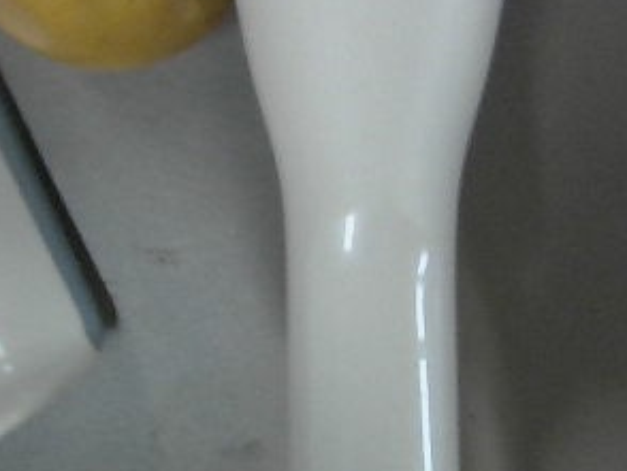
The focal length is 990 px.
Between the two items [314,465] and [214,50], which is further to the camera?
[214,50]

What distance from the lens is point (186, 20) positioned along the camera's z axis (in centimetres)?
15.8

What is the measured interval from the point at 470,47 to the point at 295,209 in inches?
1.26

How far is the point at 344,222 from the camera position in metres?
0.131

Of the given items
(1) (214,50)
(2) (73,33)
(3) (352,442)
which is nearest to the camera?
(3) (352,442)

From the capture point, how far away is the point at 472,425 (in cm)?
20.5

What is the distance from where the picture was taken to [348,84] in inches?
5.16

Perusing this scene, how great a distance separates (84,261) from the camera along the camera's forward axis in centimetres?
20.1

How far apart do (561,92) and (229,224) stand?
0.069 meters

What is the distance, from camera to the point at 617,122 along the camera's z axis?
19.4 centimetres

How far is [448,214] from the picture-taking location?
135 mm

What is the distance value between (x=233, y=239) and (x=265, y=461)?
4.8cm

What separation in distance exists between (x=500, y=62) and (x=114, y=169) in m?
0.078

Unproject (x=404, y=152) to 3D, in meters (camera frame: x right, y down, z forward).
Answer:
(0.012, -0.011, 0.132)

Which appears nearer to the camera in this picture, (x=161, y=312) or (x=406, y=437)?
(x=406, y=437)

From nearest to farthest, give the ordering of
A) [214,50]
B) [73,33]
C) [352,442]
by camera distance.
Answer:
[352,442], [73,33], [214,50]

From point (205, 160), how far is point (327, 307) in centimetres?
7.3

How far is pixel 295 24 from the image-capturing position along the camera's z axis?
0.133m

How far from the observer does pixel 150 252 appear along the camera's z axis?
0.199m

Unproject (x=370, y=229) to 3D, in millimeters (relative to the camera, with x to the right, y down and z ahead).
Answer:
(7, -1, 130)

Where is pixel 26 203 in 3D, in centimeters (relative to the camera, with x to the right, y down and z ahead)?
(-5.7, -0.6, 19.7)

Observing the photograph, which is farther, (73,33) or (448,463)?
(73,33)

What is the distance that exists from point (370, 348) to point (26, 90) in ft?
0.326
